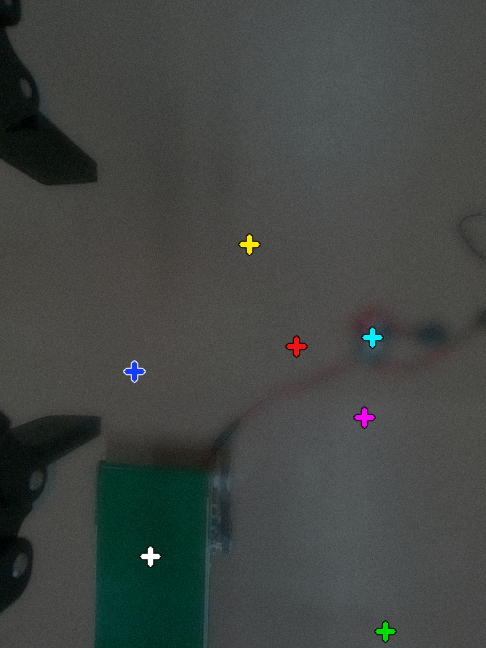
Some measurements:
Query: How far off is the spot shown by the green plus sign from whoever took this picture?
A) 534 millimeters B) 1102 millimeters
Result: A
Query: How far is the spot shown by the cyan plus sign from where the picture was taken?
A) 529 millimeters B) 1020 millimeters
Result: A
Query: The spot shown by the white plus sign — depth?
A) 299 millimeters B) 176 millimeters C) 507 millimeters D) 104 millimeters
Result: C
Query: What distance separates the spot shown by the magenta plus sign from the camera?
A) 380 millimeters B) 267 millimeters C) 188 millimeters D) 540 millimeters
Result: D
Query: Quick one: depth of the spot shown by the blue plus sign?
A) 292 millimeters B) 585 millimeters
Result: B
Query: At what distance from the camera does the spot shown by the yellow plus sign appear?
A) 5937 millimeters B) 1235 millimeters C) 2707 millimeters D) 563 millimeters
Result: D
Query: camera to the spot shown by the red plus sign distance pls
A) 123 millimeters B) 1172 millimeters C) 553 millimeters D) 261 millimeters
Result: C
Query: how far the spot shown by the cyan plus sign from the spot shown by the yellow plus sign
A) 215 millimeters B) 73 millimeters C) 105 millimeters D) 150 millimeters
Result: A
